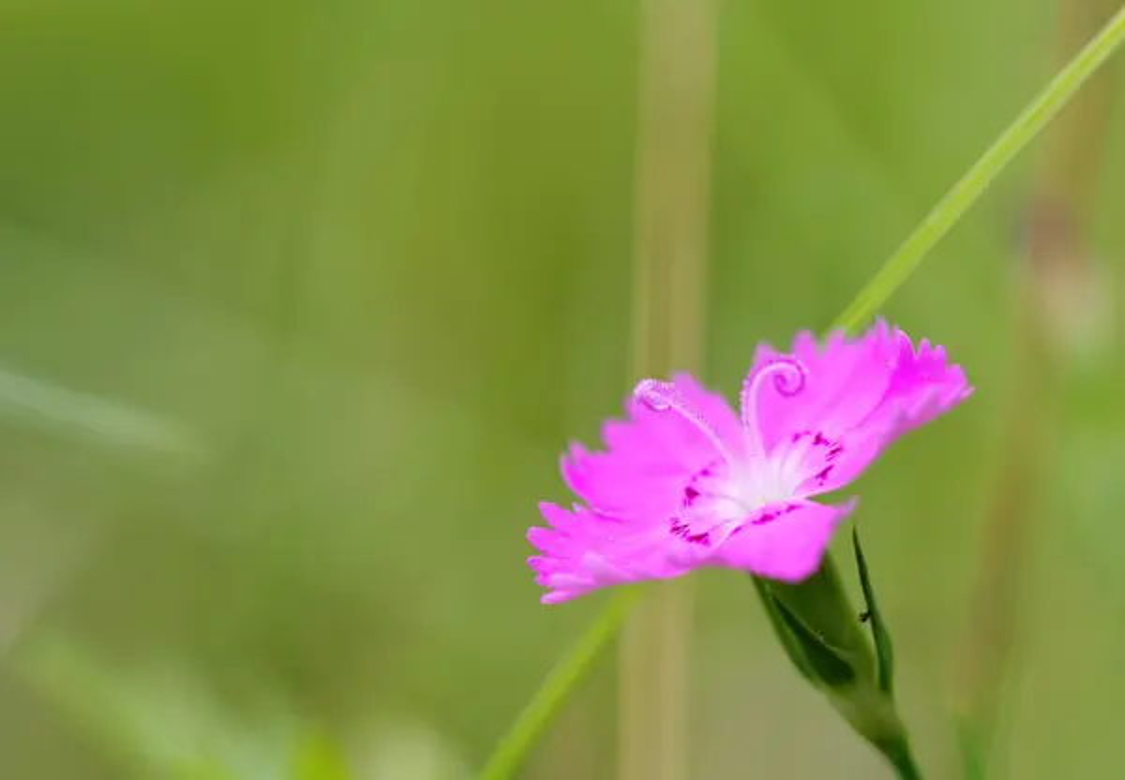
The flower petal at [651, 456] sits 124 mm from the camera.
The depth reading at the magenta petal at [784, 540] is 103 mm.
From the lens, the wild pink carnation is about 122 mm away.
